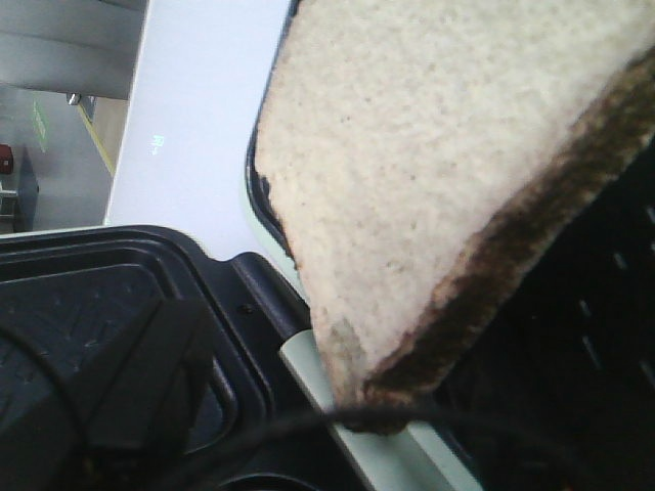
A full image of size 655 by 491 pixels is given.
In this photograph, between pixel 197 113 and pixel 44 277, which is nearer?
pixel 44 277

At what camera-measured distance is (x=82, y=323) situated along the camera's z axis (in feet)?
0.579

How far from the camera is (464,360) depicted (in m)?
0.134

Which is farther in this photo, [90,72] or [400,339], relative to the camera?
[90,72]

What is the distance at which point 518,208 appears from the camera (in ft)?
0.355

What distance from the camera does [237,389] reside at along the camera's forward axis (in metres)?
0.165

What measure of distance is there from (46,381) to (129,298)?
4.4 centimetres

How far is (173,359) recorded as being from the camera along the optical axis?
0.288 ft

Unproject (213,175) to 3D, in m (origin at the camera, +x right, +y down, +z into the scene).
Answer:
(-0.087, -0.036, 0.379)

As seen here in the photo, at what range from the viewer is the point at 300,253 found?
6.85 inches

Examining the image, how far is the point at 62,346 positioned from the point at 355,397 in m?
0.099

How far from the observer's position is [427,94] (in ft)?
0.432

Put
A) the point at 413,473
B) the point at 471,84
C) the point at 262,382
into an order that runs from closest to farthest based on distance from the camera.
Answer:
the point at 471,84 < the point at 413,473 < the point at 262,382

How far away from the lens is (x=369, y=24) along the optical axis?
0.494 ft

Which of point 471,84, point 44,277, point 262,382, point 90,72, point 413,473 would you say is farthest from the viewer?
point 90,72

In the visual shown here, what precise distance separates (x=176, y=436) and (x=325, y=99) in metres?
0.114

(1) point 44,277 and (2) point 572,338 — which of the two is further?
(1) point 44,277

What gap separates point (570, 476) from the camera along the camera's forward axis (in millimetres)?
99

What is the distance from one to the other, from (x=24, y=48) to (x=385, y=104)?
1.256 metres

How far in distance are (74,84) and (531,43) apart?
1.262 meters

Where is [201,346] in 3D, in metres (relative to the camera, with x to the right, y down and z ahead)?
(-0.025, 0.024, 0.099)

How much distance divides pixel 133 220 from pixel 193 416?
0.439m

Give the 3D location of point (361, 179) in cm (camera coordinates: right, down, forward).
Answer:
(1.0, -1.3, 15.1)
